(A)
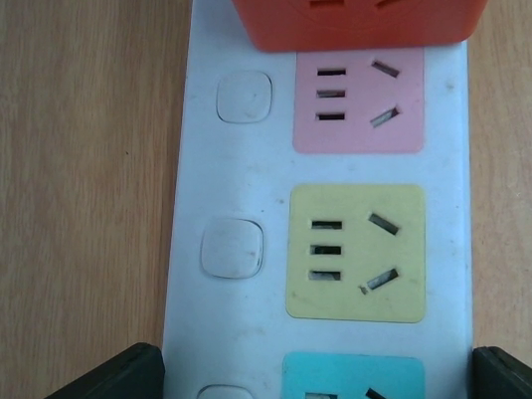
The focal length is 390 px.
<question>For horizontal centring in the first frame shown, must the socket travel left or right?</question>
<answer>Left.</answer>
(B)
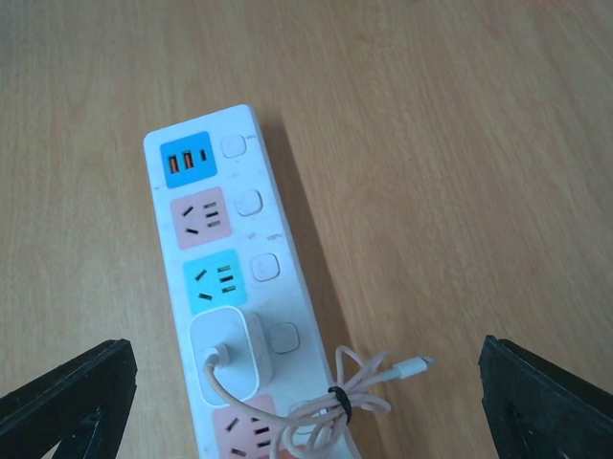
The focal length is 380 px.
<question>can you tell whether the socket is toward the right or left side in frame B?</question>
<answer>Left.</answer>
